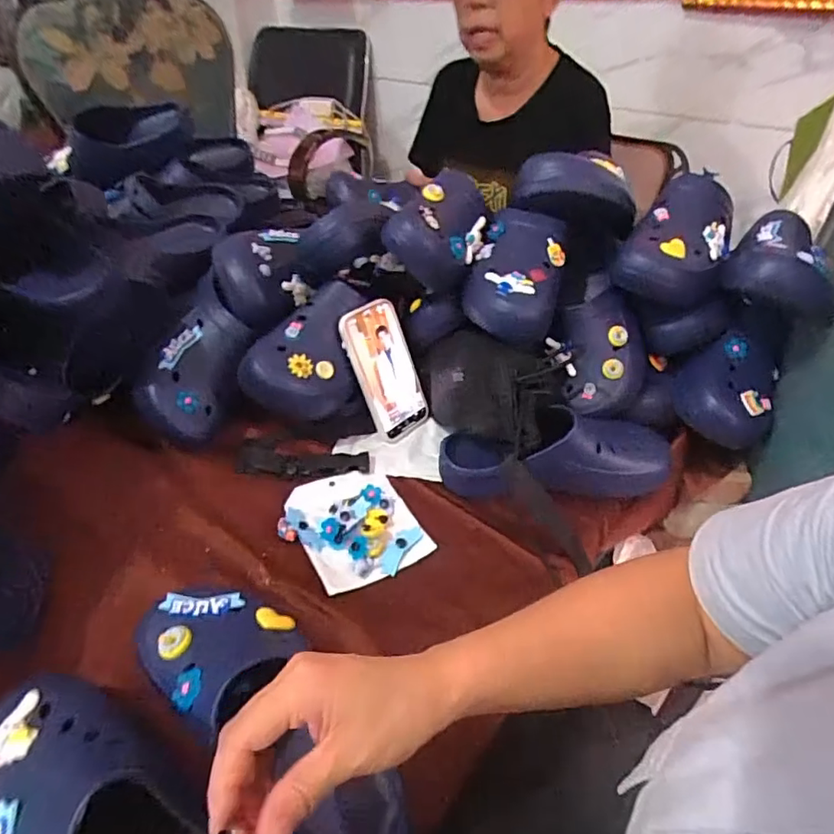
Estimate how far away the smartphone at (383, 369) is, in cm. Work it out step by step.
Opposite edges: (359, 307), (406, 433)
Real size across the line of sight ≈ 16.7 cm
Size in pixels = sqrt((406 - 359)^2 + (433 - 307)^2) = 134 px
Focal length ≈ 550 px
Depth = focal length * real size / size in pixels = 550 * 16.7 / 134 = 68.5 cm
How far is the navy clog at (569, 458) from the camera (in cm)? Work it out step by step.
Opposite edges: (439, 451), (671, 451)
Real size across the line of sight ≈ 26.1 cm
Size in pixels = 671 - 439 = 232 px
Depth = focal length * real size / size in pixels = 550 * 26.1 / 232 = 61.9 cm
